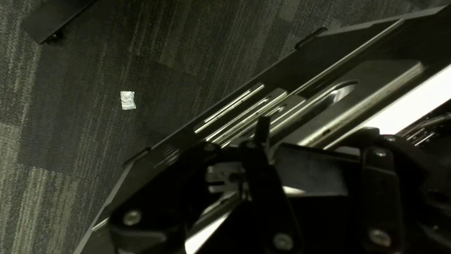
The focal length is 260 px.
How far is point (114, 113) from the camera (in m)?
1.023
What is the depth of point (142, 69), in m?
1.002
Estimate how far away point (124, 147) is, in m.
1.052
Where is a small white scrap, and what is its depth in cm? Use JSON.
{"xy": [128, 100], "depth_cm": 102.0}
